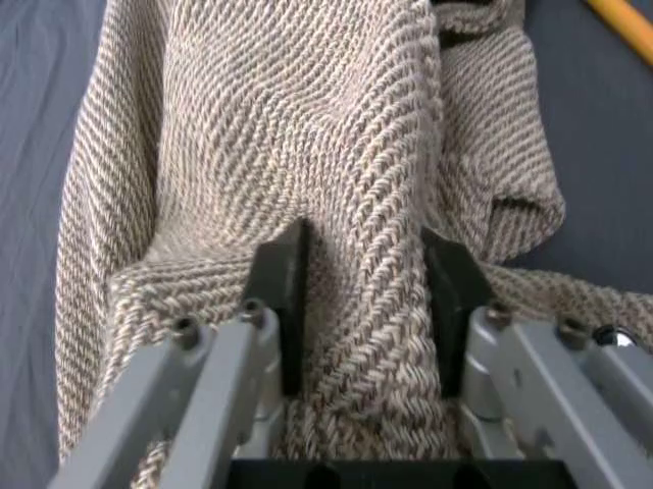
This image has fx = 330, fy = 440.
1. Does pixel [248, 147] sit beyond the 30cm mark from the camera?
No
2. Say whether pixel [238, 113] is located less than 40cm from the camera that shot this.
Yes
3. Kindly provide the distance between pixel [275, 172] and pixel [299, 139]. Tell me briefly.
About 1.7cm.
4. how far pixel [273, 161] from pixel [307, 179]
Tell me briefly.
Just about 2.1cm.
